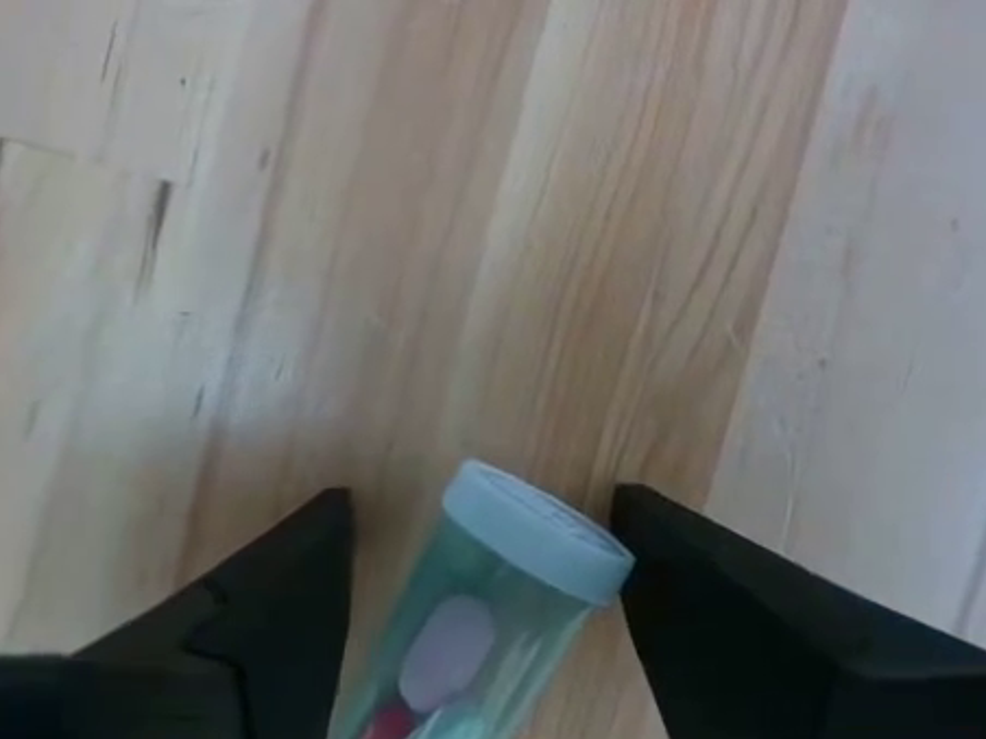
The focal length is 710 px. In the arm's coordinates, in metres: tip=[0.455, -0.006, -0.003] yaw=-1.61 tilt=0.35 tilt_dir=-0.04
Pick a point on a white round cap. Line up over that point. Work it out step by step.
White round cap: pixel (537, 532)
Going straight down, the gripper lands at: (482, 520)
Offset right in the image ≈ 0.004 m
Offset up in the image ≈ 0.002 m
Image right, in the arm's axes = (cos(yaw), sin(yaw)) = (cos(-1.61), sin(-1.61)) = (-0.039, -0.999)
Image up, in the arm's axes = (-sin(yaw), cos(yaw)) = (0.999, -0.039)
Move = offset right × image right + offset up × image up = 0.004 × (-0.039, -0.999) + 0.002 × (0.999, -0.039) = (0.002, -0.004) m
Goal = tip + move = (0.455, -0.006) + (0.002, -0.004) = (0.457, -0.010) m
Length of the move = √(0.002² + (-0.004)²) = 0.004 m
Lined up to begin with (within 0.02 m)? 0.004 < 0.02, so yes
